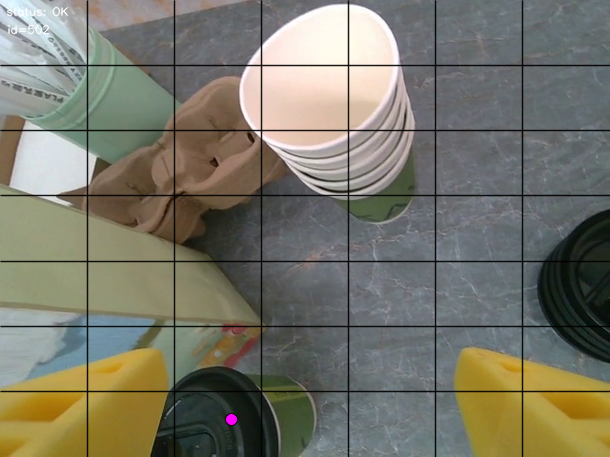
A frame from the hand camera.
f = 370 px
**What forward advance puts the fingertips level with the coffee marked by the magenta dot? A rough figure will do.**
7 centimeters

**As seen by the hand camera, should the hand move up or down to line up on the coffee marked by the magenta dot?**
down

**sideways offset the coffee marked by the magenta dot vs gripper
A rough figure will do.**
4 centimeters to the left

